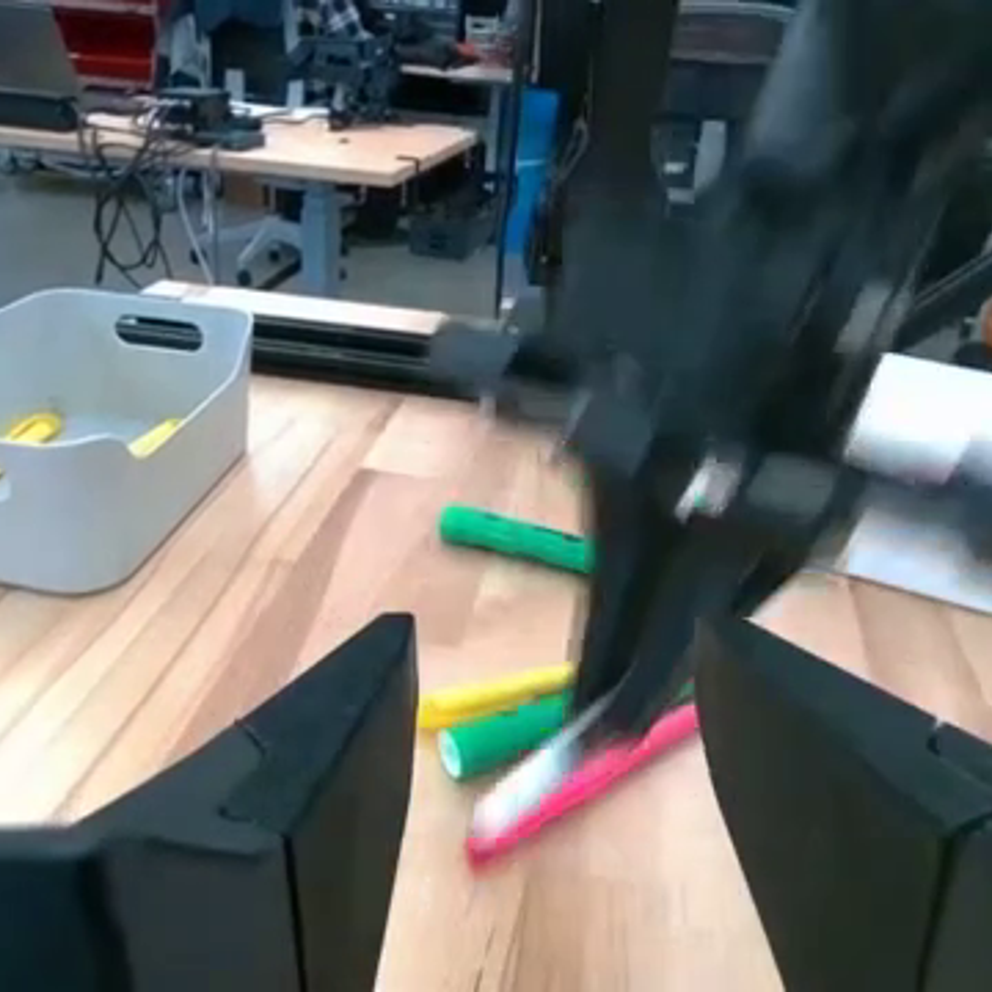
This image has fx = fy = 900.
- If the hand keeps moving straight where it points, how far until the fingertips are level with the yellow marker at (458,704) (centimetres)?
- Approximately 21.5 centimeters
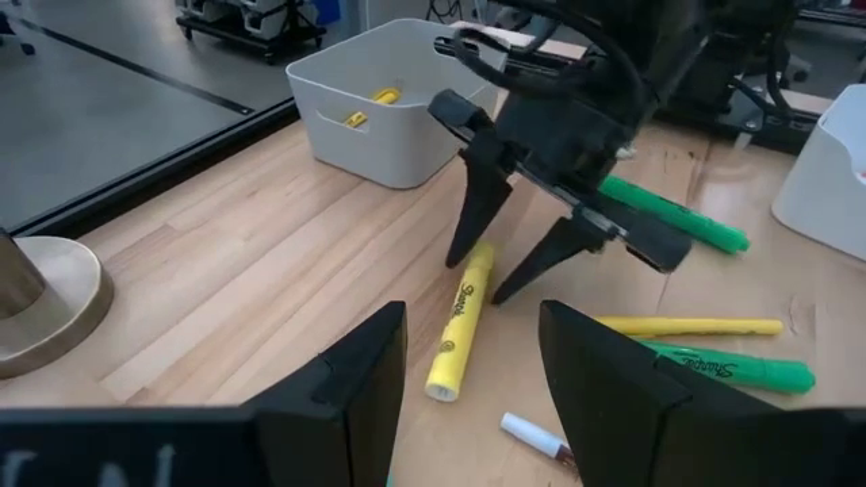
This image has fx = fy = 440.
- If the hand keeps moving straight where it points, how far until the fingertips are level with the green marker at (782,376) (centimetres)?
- Approximately 10.8 centimeters
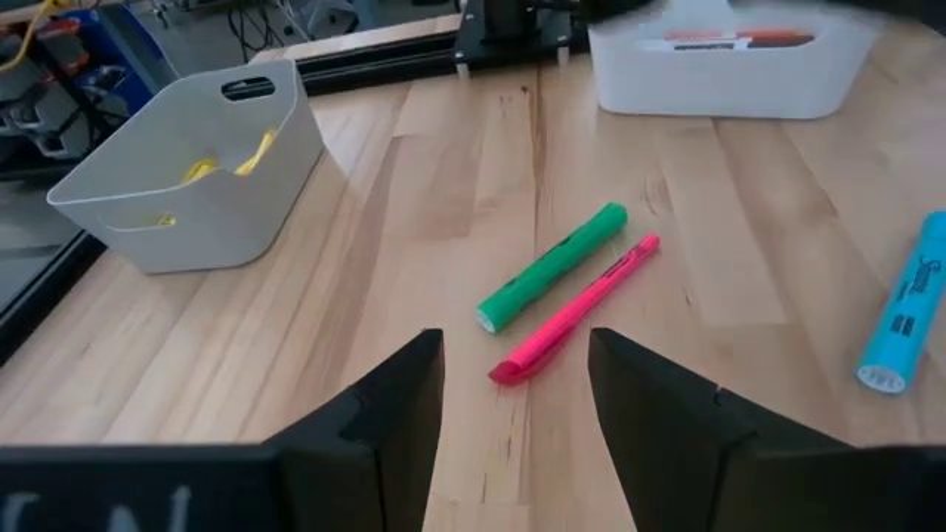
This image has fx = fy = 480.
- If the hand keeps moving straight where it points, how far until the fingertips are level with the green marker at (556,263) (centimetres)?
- Approximately 17.6 centimeters
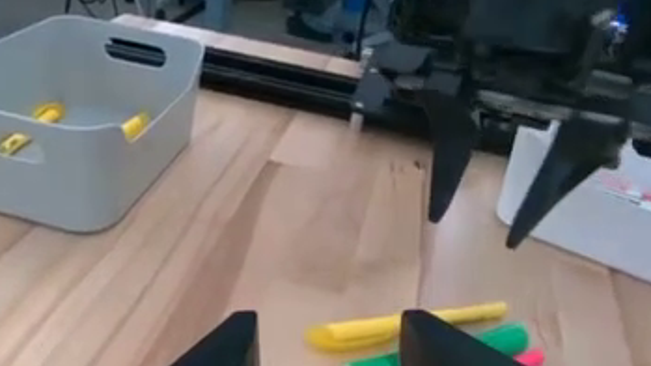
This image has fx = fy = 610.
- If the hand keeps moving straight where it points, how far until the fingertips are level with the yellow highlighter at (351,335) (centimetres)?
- Approximately 21.6 centimeters
